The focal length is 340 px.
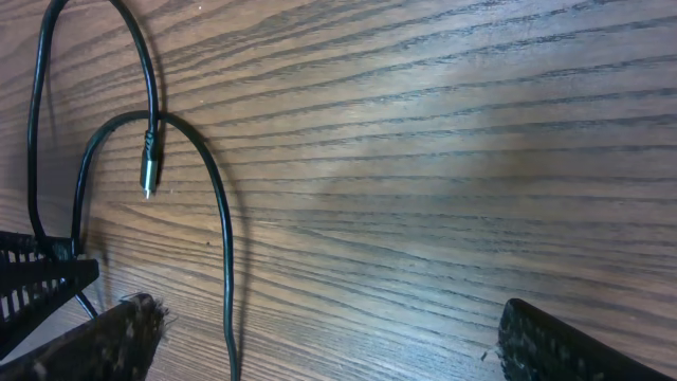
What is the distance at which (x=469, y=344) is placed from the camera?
0.157 meters

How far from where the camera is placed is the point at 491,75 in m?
0.129

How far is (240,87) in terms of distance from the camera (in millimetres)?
172

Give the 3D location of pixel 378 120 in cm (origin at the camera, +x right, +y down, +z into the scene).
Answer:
(1.9, -3.0, 15.0)

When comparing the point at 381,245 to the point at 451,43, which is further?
the point at 381,245

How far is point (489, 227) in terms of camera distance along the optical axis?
14.2cm

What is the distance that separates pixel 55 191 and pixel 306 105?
0.727ft

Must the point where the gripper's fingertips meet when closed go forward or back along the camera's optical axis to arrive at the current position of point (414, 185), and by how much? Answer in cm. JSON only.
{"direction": "forward", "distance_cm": 5.6}

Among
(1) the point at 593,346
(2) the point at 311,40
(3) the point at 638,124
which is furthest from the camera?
(2) the point at 311,40

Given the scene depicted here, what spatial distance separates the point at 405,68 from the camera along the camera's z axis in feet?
0.460

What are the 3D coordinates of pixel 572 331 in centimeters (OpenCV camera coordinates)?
(5.1, 3.0, 7.2)

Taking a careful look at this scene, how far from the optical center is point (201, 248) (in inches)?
8.25

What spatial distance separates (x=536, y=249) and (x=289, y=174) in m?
0.115

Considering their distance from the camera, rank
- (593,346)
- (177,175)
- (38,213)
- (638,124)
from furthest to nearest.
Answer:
(38,213) > (177,175) > (638,124) > (593,346)

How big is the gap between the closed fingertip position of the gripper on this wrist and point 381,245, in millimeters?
72

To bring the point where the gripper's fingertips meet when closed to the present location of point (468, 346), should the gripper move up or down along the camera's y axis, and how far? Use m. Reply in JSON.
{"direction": "down", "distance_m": 0.038}

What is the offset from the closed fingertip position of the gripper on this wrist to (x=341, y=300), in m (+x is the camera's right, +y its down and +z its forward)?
(0.003, 0.023, 0.084)

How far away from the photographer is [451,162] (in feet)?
0.466

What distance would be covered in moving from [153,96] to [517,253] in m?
0.200

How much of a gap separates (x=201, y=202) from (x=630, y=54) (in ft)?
0.669

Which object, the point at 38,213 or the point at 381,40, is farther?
the point at 38,213

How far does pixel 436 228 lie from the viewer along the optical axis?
151 mm

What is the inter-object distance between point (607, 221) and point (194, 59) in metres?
0.200

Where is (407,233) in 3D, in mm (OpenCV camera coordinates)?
(33, 20, 157)

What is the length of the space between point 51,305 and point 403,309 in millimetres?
221

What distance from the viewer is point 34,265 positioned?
207 millimetres
